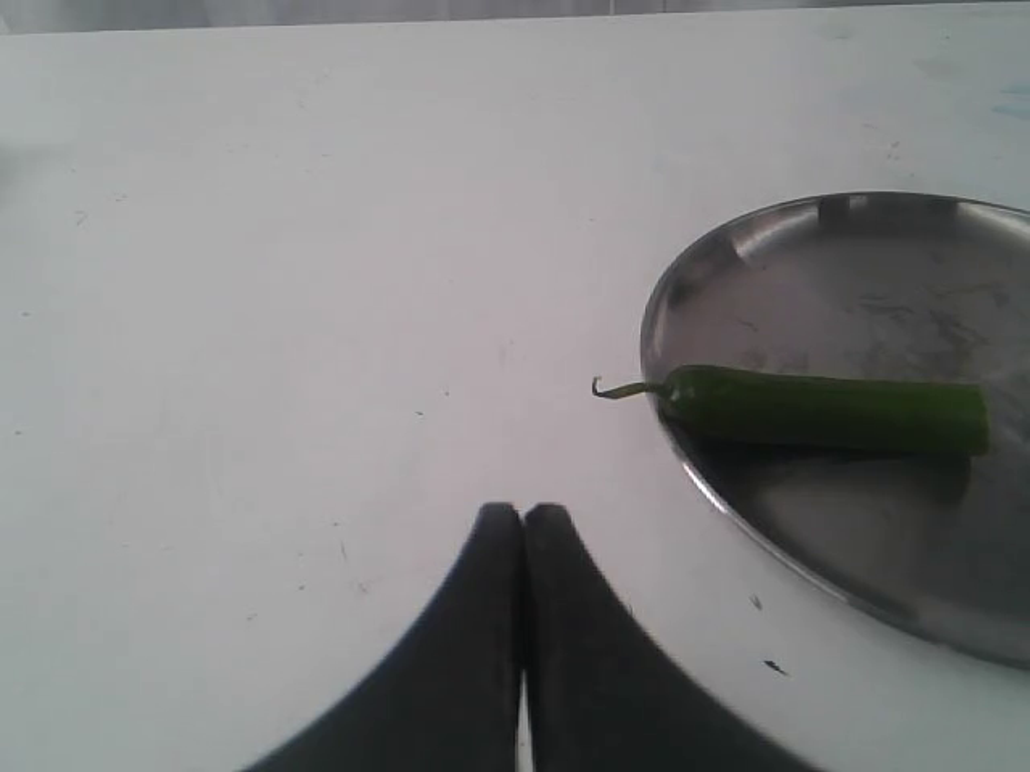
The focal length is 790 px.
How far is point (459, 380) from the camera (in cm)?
32.8
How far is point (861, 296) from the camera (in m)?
0.37
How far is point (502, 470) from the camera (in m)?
0.29
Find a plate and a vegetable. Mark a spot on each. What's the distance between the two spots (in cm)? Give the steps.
Plate: at (837, 259), depth: about 38.9 cm
Vegetable: at (821, 410), depth: about 28.0 cm
Gap across the image: about 8.3 cm
Depth gap = 38.9 - 28.0 = 10.9 cm
Straight-line distance = sqrt(gap across the image^2 + depth gap^2) = sqrt(8.3^2 + 10.9^2) = 13.7 cm
